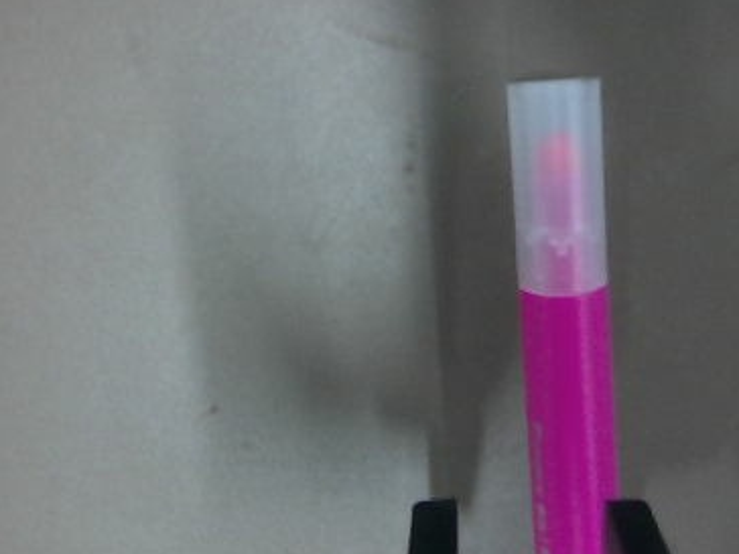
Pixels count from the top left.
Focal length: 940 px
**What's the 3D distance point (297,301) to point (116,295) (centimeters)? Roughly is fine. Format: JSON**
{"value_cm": 3}

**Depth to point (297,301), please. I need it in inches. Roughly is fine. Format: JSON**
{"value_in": 7}

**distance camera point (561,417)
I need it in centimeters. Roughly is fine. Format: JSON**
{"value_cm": 16}

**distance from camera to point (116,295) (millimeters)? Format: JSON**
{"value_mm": 177}

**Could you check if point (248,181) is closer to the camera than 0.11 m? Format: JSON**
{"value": false}

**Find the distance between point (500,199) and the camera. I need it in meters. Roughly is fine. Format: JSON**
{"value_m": 0.17}

